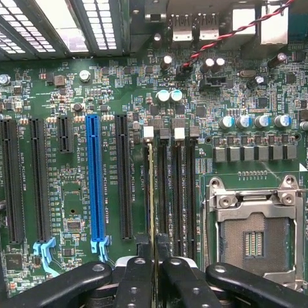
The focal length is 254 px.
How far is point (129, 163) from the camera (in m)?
0.186
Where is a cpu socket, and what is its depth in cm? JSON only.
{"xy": [253, 238], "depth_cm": 18.9}
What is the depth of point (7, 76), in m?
0.182
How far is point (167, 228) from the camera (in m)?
0.188
